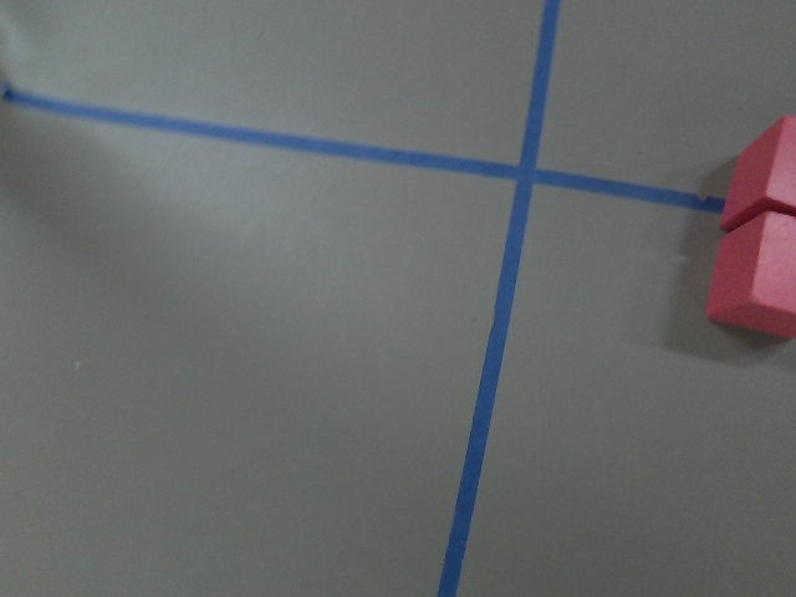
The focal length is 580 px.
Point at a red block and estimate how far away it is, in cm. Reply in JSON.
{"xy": [753, 292], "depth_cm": 28.7}
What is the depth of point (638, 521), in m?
0.31
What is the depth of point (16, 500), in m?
0.34
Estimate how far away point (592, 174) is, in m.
0.35
